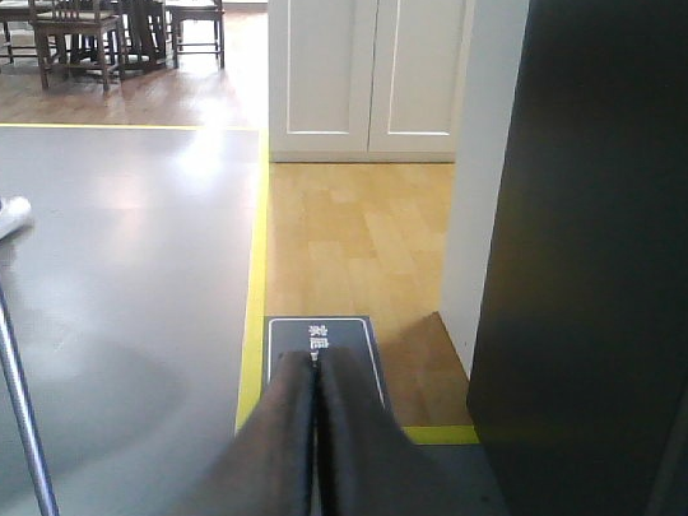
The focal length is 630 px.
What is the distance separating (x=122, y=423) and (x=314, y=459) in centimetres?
143.7

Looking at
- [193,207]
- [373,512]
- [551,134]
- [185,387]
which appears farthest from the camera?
[193,207]

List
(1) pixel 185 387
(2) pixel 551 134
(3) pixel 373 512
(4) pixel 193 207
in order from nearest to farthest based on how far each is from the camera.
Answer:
(3) pixel 373 512, (2) pixel 551 134, (1) pixel 185 387, (4) pixel 193 207

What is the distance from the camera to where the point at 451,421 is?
1.472 metres

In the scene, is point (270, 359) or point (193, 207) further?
point (193, 207)

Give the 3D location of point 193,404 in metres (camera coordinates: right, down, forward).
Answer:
(-0.347, 0.336, 1.468)

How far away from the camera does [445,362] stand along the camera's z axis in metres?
1.676

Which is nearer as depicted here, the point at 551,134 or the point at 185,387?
the point at 551,134

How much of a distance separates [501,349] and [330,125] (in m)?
2.114

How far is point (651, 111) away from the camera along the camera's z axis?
2.497ft

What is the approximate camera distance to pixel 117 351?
64.60 inches

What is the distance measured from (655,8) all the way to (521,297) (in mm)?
549

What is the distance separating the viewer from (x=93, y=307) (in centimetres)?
182.8

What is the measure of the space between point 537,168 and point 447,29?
2.141m

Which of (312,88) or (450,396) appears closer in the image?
(450,396)

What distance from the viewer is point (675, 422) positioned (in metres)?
0.721

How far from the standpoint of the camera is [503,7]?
1.383 meters

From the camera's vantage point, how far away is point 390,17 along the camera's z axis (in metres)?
2.949

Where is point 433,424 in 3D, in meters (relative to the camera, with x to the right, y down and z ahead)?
(0.198, 0.372, 1.458)

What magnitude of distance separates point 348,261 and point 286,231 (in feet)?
1.110

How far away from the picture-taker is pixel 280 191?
2.780 m

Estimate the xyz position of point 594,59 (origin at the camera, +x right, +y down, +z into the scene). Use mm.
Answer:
(347, -277, 896)

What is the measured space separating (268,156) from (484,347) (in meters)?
2.081
